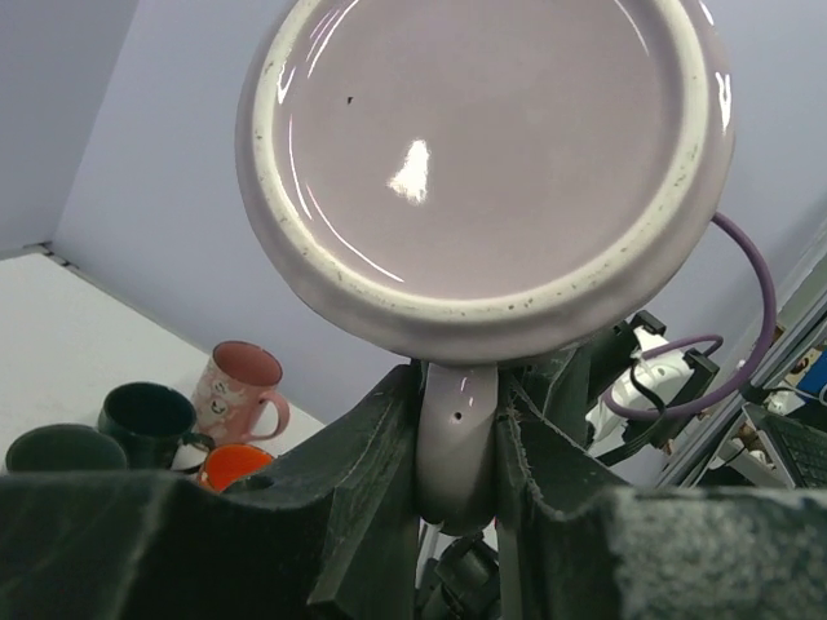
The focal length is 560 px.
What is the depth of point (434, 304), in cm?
10.7
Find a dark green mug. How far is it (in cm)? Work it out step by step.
Location: (149, 416)
Edge pixels: (125, 384), (172, 463)
Apparent size = sqrt((172 - 125)^2 + (463 - 384)^2) = 92 px
Real size: about 9.8 cm
Depth = focal length * real size / apparent size = 560 * 9.8 / 92 = 59.7 cm
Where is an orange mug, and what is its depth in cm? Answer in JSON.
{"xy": [237, 459], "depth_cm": 61.3}
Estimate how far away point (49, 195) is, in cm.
83.5
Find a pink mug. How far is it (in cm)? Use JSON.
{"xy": [239, 380], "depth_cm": 65.1}
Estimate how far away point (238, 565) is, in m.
0.047
